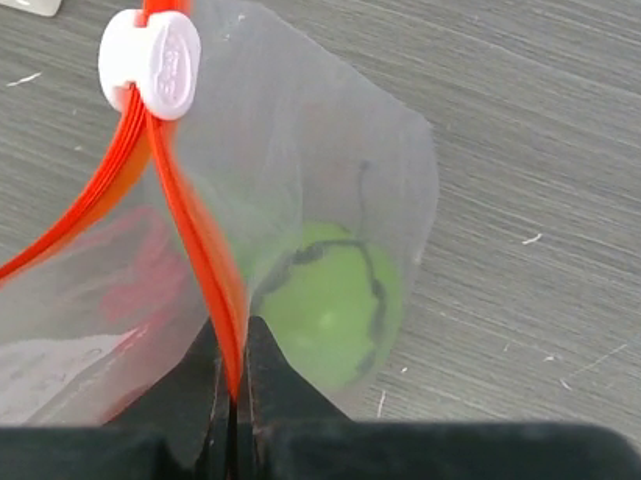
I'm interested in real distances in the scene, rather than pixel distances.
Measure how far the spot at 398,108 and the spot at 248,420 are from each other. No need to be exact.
0.34 meters.

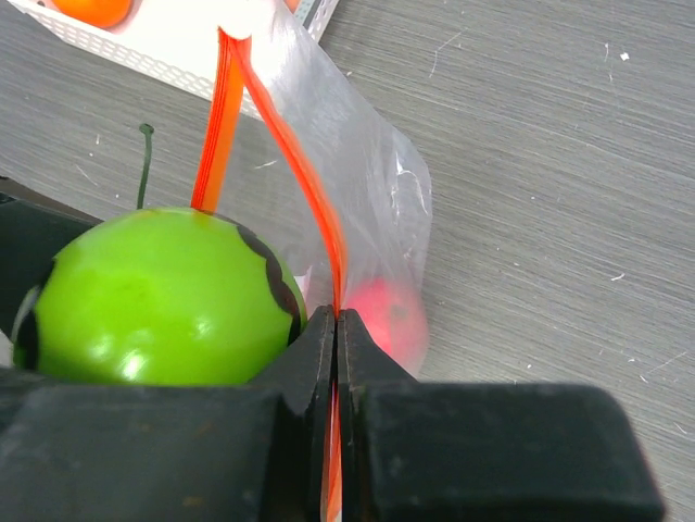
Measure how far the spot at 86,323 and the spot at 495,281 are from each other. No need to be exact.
0.35 meters.

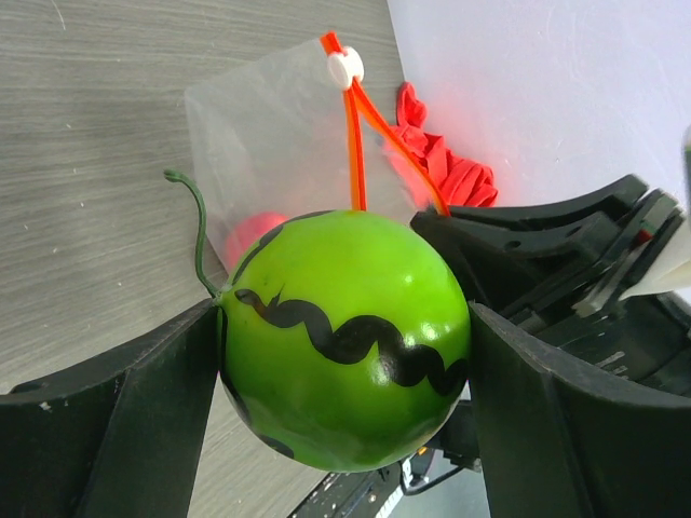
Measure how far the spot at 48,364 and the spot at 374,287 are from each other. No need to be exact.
0.31 meters.

